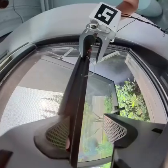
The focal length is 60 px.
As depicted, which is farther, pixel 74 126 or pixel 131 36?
pixel 131 36

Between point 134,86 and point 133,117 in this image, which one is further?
point 134,86

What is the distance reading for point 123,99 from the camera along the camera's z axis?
1.783 feet

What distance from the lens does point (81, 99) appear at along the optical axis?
11.1 centimetres

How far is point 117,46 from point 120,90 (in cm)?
48.2

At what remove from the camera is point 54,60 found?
1.551 feet

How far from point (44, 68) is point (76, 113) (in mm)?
482

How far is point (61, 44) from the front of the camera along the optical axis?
372mm

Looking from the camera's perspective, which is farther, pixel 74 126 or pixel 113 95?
pixel 113 95

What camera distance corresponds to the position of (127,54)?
349mm

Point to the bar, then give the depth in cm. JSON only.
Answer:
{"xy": [78, 90], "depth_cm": 11.8}

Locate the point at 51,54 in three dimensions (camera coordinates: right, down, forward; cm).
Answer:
(-28.0, -24.9, 45.6)

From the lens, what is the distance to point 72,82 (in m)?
0.13

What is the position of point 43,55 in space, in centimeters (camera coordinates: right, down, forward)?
(-34.8, -24.2, 44.6)

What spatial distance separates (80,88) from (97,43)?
14.36 inches

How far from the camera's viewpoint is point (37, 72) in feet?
1.26

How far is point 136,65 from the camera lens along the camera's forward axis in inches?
10.70

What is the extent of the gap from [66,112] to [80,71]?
94 mm
